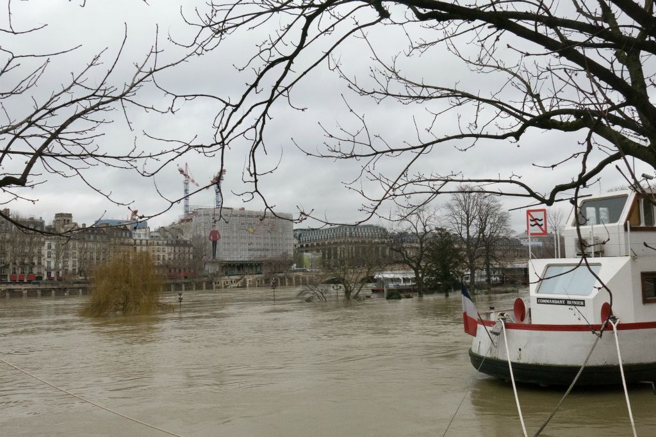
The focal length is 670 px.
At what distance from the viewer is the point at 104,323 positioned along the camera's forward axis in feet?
115

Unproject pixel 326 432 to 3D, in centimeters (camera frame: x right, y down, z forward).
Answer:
(-3, 336, 1048)

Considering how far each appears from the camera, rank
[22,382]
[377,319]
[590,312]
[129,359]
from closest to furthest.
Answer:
[590,312] < [22,382] < [129,359] < [377,319]

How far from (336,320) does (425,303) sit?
13.7 meters

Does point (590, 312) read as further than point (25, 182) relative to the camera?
Yes

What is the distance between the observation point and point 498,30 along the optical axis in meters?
4.83

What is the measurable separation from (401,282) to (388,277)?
1537 millimetres

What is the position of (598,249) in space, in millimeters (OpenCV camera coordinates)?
(5280, 606, 12977)

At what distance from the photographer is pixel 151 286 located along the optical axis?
136ft

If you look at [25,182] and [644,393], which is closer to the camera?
[25,182]

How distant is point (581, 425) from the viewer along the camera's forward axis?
10391mm

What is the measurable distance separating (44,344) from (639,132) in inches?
1006

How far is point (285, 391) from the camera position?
45.3 ft

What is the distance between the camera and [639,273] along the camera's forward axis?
40.4ft

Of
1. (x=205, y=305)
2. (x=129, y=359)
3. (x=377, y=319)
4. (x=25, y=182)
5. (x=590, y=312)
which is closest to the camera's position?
(x=25, y=182)

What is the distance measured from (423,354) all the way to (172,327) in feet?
54.2

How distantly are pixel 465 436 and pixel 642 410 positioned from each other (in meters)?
3.36

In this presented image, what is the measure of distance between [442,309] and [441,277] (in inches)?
711

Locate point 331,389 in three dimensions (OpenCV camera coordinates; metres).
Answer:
(0.07, 3.55, 13.78)

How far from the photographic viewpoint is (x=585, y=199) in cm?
1384

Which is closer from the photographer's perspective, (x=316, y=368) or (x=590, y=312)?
(x=590, y=312)

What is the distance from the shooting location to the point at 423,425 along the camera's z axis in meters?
10.7

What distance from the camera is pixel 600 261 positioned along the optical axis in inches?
494
